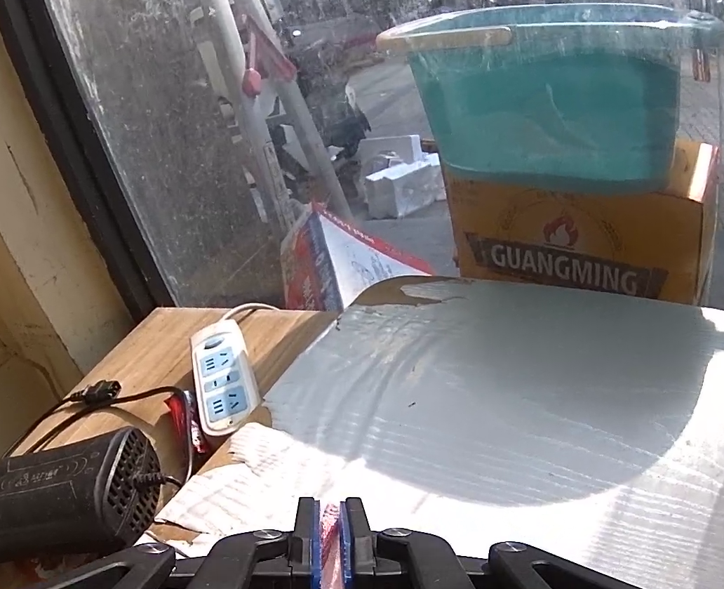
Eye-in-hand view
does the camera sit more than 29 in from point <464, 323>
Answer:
No.
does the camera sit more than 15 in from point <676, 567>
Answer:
No.
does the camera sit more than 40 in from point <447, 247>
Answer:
No.
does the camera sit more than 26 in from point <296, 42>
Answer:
No.
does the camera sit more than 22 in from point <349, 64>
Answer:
No.
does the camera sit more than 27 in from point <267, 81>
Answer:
No.
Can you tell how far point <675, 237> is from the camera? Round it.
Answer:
18 in.
